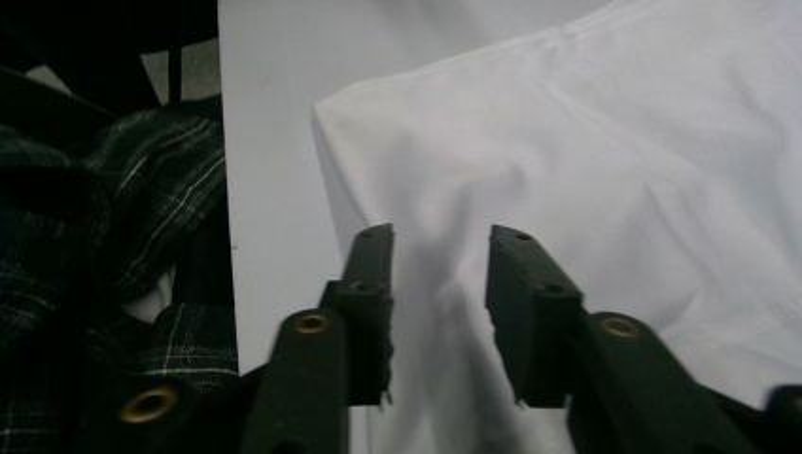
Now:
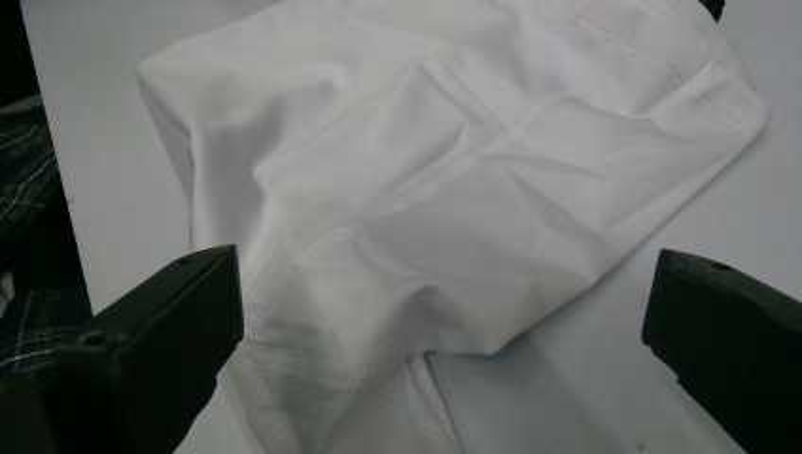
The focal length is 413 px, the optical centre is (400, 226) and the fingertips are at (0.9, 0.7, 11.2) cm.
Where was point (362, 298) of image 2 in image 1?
out of view
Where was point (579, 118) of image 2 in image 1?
out of view
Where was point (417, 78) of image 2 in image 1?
[640, 205]
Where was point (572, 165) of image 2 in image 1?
out of view
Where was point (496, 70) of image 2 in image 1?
[751, 219]
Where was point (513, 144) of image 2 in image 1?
[763, 336]
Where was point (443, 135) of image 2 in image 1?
[667, 300]
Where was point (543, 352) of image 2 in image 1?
out of view
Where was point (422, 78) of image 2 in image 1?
[648, 206]
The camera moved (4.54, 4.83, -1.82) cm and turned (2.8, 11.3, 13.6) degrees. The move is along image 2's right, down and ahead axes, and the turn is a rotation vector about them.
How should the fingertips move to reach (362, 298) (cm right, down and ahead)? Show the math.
Same point in image 1: out of view, so can't triangulate
Depth ~ 12.9 cm
Right of the camera = (x - centre x) * depth / focal length = (362 - 400) * 12.9 / 413 = -1.2 cm
Down from the camera = (y - centre y) * depth / focal length = (298 - 226) * 12.9 / 413 = 2.2 cm
From the fingertips = (right, down, depth) - fingertips = (-1.2, 2.2, 12.9) - (0.9, 0.7, 11.2) = (-2.1, 1.5, 1.7) cm
Is that point where the fingertips would close? no
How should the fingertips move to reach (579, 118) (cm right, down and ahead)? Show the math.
Same point in image 1: out of view, so can't triangulate
Depth ~ 15.7 cm
Right of the camera = (x - centre x) * depth / focal length = (579 - 400) * 15.7 / 413 = 6.8 cm
Down from the camera = (y - centre y) * depth / focal length = (118 - 226) * 15.7 / 413 = -4.1 cm
From the fingertips = (right, down, depth) - fingertips = (6.8, -4.1, 15.7) - (0.9, 0.7, 11.2) = (5.9, -4.8, 4.5) cm
Is that point where the fingertips would close? no
